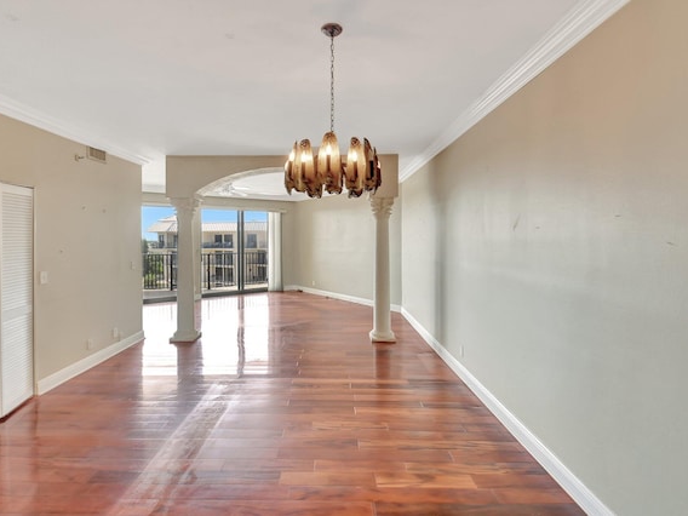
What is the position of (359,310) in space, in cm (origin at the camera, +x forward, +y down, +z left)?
(795, 108, -30)

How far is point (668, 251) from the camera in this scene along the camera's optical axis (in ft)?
5.33

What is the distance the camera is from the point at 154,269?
9.69m

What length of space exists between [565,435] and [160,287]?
381 inches

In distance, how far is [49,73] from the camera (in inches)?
107

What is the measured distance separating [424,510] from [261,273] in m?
9.62

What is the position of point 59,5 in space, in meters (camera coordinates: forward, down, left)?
(1.94, -1.30, 1.46)

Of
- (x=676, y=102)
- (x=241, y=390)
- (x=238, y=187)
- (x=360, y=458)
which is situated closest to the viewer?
(x=676, y=102)

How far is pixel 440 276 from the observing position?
495 cm

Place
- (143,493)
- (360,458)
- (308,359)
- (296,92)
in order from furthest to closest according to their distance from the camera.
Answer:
(308,359), (296,92), (360,458), (143,493)

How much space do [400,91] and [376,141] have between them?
1.48 m

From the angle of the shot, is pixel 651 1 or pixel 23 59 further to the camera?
pixel 23 59

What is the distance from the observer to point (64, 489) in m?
2.24

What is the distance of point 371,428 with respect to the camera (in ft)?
9.93

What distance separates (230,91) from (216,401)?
8.79 feet

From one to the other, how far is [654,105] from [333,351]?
4.11 meters

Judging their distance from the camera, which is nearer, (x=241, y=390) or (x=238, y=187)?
(x=241, y=390)

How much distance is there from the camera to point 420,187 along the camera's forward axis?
19.4 ft

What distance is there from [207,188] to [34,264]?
237 cm

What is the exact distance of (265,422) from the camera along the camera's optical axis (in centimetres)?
309

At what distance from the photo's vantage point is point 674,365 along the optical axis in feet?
5.24

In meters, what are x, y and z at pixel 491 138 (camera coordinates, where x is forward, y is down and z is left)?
(3.32, -1.01, -1.24)

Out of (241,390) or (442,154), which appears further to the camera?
(442,154)
